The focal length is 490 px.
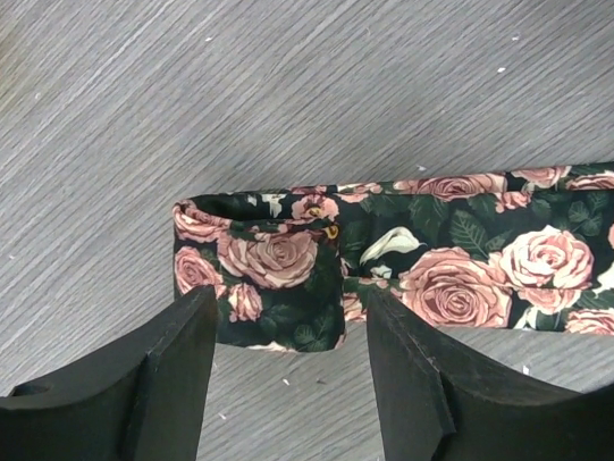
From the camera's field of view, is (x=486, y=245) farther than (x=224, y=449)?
No

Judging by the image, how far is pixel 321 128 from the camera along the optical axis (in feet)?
0.643

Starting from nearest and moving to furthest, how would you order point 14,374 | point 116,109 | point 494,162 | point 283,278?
point 283,278
point 494,162
point 116,109
point 14,374

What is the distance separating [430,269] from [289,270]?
54 millimetres

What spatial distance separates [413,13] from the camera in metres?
0.185

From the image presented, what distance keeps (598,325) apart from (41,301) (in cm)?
23.8

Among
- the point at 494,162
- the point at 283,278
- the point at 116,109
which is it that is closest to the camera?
the point at 283,278

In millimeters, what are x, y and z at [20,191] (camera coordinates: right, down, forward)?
(-135, -19, 229)

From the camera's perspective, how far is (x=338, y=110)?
0.637 feet

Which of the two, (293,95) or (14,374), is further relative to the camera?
(14,374)

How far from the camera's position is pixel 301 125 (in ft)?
0.648

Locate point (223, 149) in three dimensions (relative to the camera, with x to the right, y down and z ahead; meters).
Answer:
(-0.035, -0.034, 0.206)

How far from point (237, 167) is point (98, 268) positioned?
0.082 metres

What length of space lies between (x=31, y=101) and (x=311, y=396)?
7.24 inches

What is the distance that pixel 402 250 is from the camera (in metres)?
0.180

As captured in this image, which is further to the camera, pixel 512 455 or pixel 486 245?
pixel 486 245

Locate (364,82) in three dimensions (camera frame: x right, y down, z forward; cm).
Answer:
(2.2, -5.7, 19.1)

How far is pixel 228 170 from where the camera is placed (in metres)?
0.206

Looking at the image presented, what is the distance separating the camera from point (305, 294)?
16.1cm

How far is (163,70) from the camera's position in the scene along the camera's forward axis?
209 mm

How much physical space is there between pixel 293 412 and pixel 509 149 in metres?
0.137

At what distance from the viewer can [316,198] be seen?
0.630 feet

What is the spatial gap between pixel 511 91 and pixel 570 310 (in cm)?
8.2
